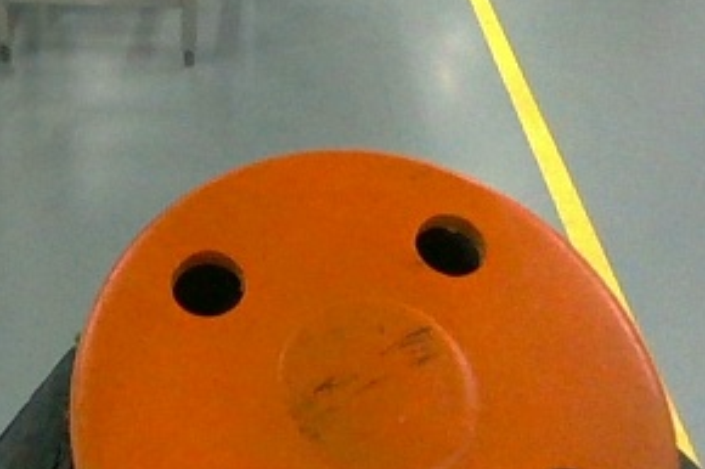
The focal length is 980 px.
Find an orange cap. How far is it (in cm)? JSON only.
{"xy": [370, 421], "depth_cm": 6.8}
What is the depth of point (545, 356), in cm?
7.1
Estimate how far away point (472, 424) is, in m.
0.069
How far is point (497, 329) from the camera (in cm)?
7.2
